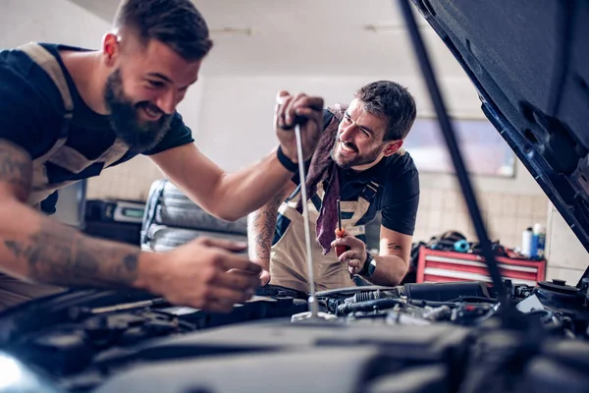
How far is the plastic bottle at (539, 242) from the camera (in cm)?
405.5
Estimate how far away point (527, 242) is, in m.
4.066
